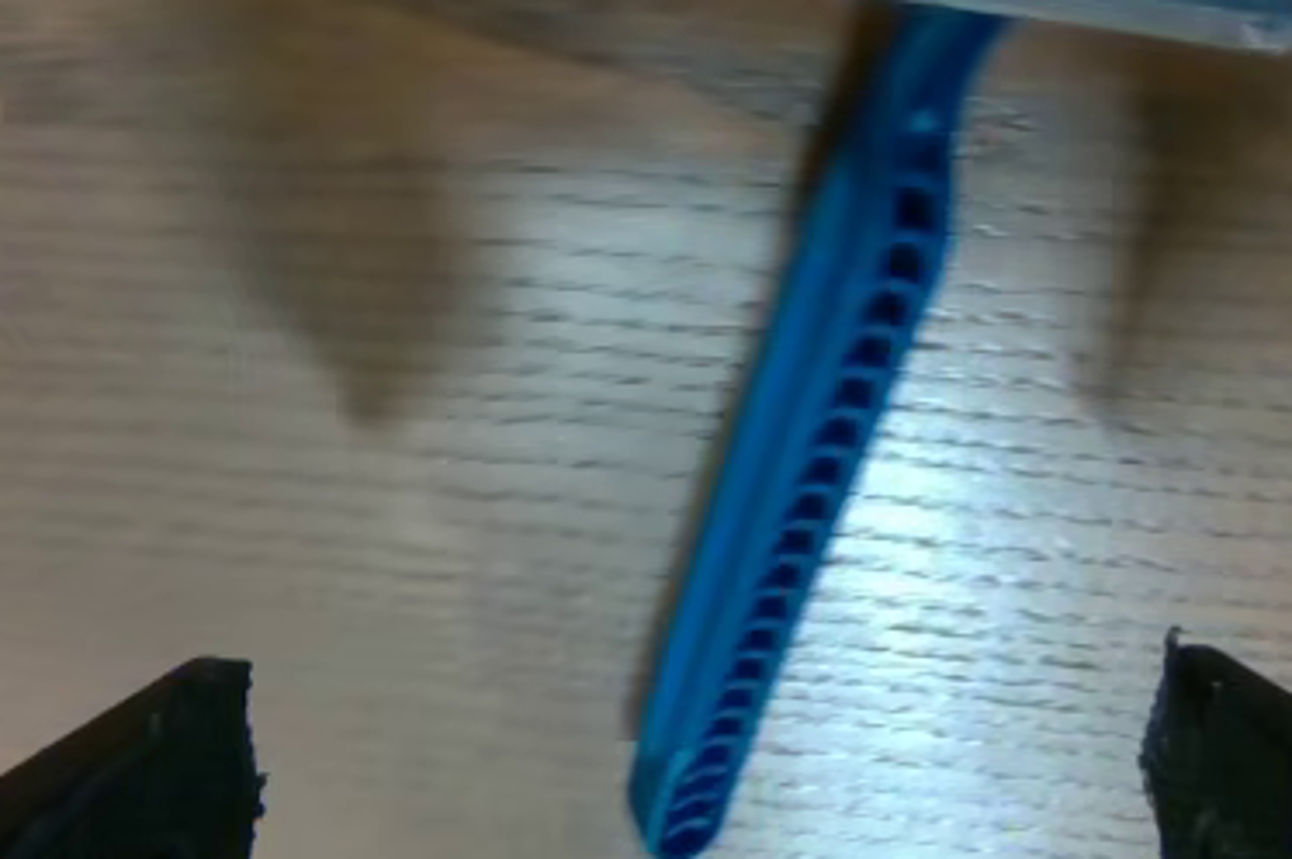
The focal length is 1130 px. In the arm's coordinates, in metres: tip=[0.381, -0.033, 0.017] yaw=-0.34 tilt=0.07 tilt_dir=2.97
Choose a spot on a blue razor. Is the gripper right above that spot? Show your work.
Blue razor: pixel (850, 396)
Spot straight below the gripper: (684, 528)
Offset right in the image ≈ 0.015 m
Offset up in the image ≈ 0.019 m
Image right, in the arm's axes = (cos(yaw), sin(yaw)) = (cos(-0.34), sin(-0.34)) = (0.943, -0.333)
Image up, in the arm's axes = (-sin(yaw), cos(yaw)) = (0.333, 0.943)
Move = offset right × image right + offset up × image up = 0.015 × (0.943, -0.333) + 0.019 × (0.333, 0.943) = (0.020, 0.013) m
Goal = tip + move = (0.381, -0.033) + (0.020, 0.013) = (0.401, -0.020) m
Distance to move = √(0.020² + 0.013²) = 0.024 m
Lined up (within 0.02 m)? 0.024 ≥ 0.02, so no
